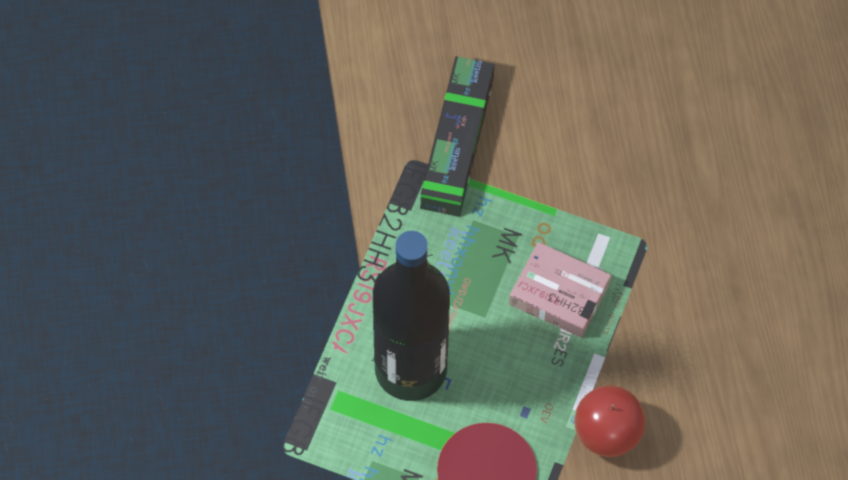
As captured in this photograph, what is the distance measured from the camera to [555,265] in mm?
2694

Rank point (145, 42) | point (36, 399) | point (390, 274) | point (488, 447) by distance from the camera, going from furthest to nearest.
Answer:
1. point (145, 42)
2. point (36, 399)
3. point (488, 447)
4. point (390, 274)

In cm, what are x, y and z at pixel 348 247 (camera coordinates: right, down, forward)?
(-10.1, 1.0, 344.1)

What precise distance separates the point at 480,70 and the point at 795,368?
467 millimetres

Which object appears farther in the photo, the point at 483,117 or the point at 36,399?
the point at 36,399

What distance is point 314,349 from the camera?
3.378 m

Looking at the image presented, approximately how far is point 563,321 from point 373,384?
208 mm

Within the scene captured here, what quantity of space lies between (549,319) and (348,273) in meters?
0.776

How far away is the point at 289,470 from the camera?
3306 mm

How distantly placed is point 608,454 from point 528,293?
19.7cm

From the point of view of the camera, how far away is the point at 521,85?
9.235 feet

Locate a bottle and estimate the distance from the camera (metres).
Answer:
[411,322], 2.481 metres

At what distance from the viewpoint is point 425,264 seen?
2.424 meters

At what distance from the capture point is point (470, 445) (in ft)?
8.635

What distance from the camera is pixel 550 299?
2.678 metres

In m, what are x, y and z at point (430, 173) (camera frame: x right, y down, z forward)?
(0.007, -0.071, 2.727)

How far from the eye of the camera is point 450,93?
2.768 m

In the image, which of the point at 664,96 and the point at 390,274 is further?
the point at 664,96
